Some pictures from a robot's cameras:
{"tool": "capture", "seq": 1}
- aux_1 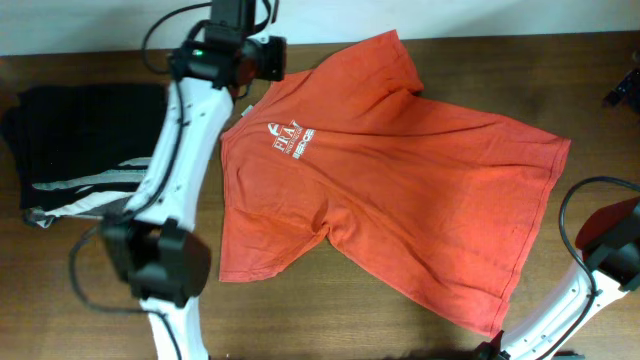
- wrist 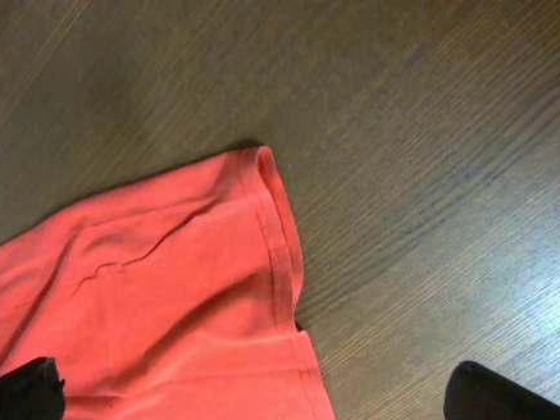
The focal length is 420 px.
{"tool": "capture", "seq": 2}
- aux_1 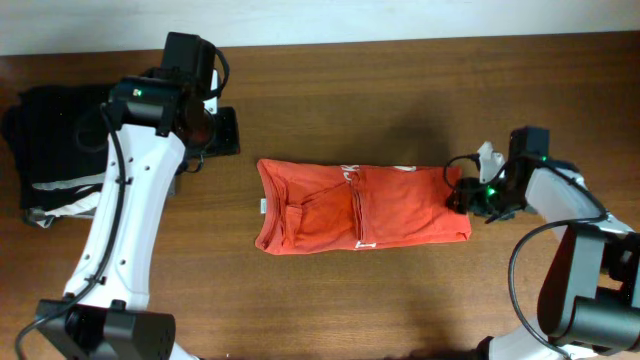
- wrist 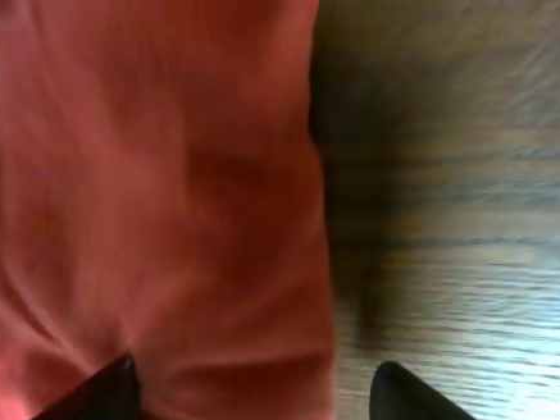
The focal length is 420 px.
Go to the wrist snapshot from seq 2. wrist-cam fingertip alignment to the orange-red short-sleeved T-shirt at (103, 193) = Left: 1.5 inches / up: 1.4 inches.
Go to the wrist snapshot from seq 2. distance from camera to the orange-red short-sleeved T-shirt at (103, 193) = 4.3 inches.
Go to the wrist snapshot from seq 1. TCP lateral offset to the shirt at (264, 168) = Right: 0.2 inches.
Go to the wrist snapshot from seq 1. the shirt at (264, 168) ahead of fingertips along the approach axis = 7.9 inches.
